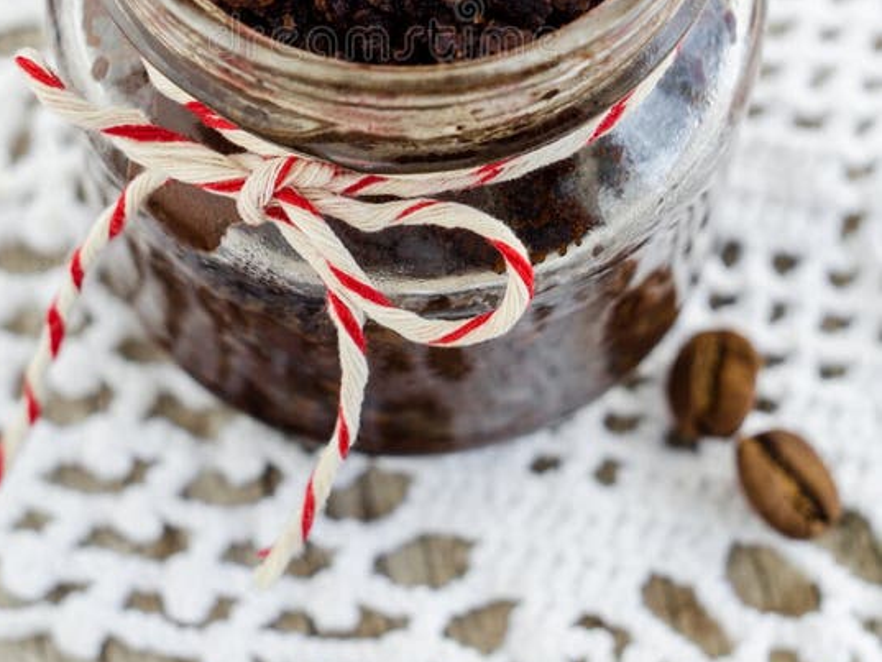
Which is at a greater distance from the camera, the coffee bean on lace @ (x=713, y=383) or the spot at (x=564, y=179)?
The coffee bean on lace @ (x=713, y=383).

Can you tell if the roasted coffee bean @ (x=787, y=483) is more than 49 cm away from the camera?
No.

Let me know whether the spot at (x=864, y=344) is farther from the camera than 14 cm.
Yes.

